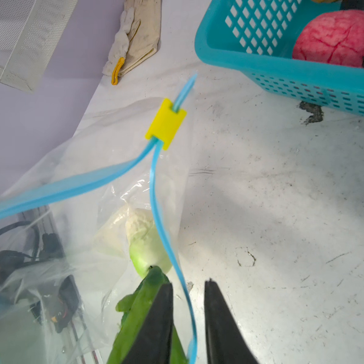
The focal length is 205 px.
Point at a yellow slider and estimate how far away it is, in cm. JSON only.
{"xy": [165, 123], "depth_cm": 10.1}
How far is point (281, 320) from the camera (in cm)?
19.6
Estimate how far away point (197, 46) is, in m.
0.199
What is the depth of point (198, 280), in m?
0.254
